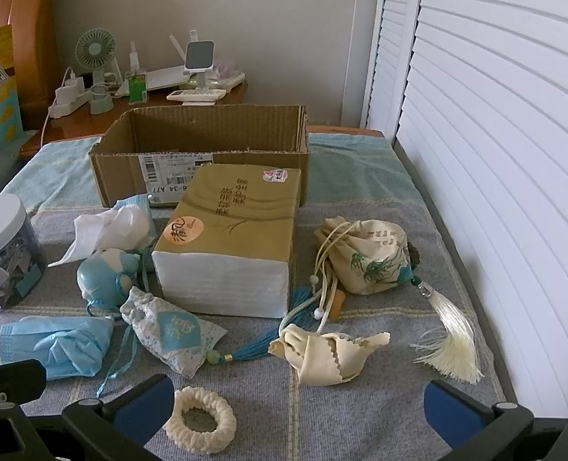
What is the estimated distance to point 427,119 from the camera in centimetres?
47.3

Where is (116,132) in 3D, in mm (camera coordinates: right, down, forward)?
(-198, -122, 426)

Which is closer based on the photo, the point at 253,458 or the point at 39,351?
the point at 253,458

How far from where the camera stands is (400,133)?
59.2cm

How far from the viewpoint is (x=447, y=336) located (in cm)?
27.1

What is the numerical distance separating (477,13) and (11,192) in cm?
61.5

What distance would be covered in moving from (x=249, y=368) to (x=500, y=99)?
0.993 feet

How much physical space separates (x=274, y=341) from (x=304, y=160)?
187 millimetres

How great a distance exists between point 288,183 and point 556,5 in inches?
10.43

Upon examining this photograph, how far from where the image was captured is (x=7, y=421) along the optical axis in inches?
2.51

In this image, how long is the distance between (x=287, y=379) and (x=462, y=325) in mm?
139

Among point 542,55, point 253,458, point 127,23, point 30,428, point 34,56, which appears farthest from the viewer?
point 127,23

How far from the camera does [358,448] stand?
201 millimetres

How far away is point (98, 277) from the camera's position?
0.266 metres

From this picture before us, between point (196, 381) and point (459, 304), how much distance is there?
22.0 centimetres

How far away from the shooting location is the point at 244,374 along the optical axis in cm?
24.7

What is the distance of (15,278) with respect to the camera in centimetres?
28.9

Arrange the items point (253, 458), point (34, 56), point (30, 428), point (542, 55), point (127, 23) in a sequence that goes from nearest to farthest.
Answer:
point (30, 428) < point (253, 458) < point (542, 55) < point (34, 56) < point (127, 23)

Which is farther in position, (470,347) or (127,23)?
(127,23)

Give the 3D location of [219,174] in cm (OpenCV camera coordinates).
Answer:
(-5.7, -5.0, 33.8)

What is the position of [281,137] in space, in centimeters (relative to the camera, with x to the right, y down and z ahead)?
(-0.4, -11.9, 48.9)

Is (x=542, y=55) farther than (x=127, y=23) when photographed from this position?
No

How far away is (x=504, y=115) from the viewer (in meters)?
0.285
